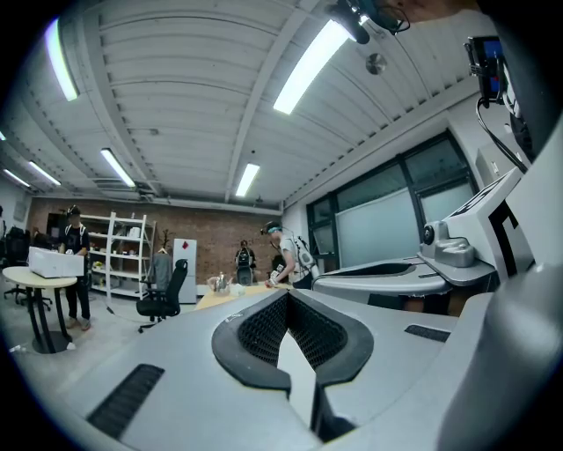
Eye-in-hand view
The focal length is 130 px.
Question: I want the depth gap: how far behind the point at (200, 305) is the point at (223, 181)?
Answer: 208 centimeters

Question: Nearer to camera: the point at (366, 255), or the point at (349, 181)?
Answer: the point at (366, 255)

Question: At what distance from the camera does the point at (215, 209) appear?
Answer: 364 centimeters

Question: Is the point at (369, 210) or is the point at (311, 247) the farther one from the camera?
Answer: the point at (311, 247)

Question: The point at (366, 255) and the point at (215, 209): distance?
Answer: 397 centimeters

